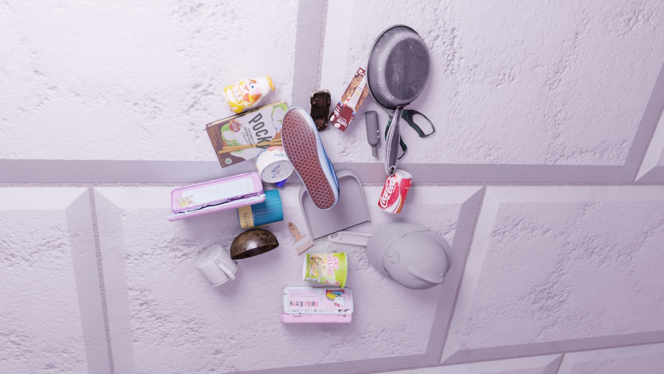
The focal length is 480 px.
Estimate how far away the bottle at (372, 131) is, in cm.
115.6
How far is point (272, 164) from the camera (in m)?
1.083
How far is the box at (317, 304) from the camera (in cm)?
133.4
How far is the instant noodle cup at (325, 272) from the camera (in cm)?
126.0
